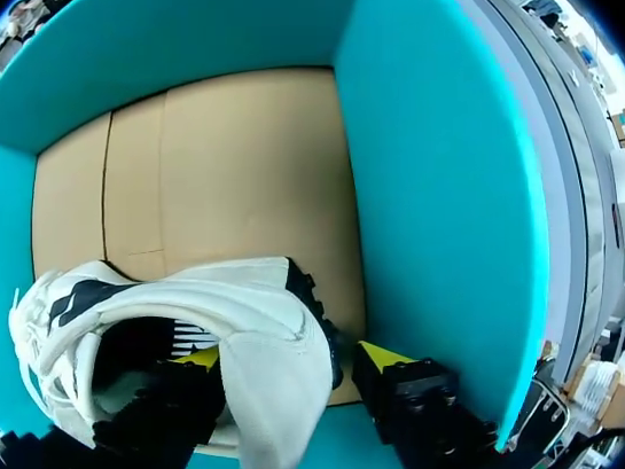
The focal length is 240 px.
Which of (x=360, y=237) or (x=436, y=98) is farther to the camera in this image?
(x=360, y=237)

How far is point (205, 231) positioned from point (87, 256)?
12.4 cm

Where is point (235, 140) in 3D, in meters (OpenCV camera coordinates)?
(-0.055, -0.070, 0.163)

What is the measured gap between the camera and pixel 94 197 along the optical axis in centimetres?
14.6

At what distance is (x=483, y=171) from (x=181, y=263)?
177 mm

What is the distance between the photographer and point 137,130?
0.505 ft

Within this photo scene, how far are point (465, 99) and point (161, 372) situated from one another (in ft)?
0.432

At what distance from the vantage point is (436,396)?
5.6cm

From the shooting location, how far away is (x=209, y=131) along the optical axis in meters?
0.161

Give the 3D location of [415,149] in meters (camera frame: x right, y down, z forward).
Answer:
(0.043, -0.036, 0.090)

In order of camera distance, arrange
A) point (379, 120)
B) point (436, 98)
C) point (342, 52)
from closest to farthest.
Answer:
point (436, 98), point (379, 120), point (342, 52)

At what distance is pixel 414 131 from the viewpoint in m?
0.088

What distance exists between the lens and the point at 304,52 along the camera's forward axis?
0.504 feet

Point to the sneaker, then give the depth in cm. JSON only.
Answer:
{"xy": [242, 317], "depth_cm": 7.5}

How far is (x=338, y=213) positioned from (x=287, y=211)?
36mm

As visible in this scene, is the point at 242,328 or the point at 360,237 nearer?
the point at 242,328

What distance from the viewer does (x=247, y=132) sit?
16.5 cm

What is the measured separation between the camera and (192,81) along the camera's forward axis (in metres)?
0.161
